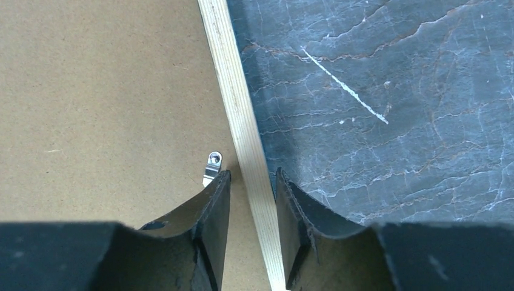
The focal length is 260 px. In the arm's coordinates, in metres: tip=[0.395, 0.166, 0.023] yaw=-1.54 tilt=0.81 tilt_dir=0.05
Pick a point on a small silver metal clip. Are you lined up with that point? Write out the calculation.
Small silver metal clip: at (212, 165)
Going straight down, the gripper lands at: (253, 174)
Error right in the picture: about -0.025 m
Error up in the picture: about 0.005 m
Picture right, in the arm's axes = (cos(yaw), sin(yaw)) = (cos(-1.54), sin(-1.54)) = (0.031, -1.000)
Picture up, in the arm's axes = (-sin(yaw), cos(yaw)) = (1.000, 0.031)
Move = error right * picture right + error up * picture up = -0.025 * (0.031, -1.000) + 0.005 * (1.000, 0.031) = (0.004, 0.025) m
Goal = tip + move = (0.395, 0.166) + (0.004, 0.025) = (0.399, 0.191) m
Length of the move = sqrt(0.004^2 + 0.025^2) = 0.025 m
Lined up (within 0.02 m)? 0.025 >= 0.02, so no
